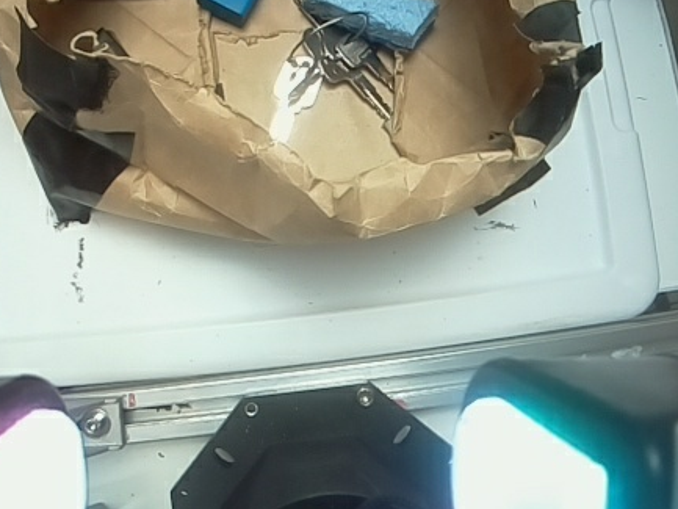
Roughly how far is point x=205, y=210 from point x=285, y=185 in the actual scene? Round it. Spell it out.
Seven centimetres.
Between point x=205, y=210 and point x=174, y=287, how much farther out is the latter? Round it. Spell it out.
Five centimetres.
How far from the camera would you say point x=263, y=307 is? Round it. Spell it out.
Twenty-eight centimetres.
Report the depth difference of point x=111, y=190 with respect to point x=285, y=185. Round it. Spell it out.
Six centimetres.
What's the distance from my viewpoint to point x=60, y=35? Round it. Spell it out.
Twenty-seven centimetres.
